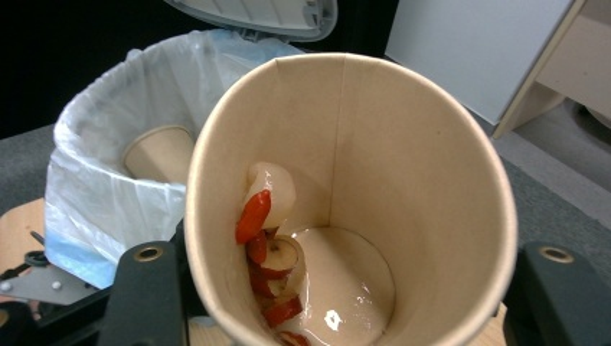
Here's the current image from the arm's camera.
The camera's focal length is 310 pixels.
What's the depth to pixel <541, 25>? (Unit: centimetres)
115.4 cm
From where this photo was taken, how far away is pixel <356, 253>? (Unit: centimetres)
17.2 cm
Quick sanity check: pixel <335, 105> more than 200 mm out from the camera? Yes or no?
no
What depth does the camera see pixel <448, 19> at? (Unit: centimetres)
144.2 cm
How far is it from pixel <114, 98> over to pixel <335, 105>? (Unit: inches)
9.8 in
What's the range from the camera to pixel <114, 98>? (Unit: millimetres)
284 mm
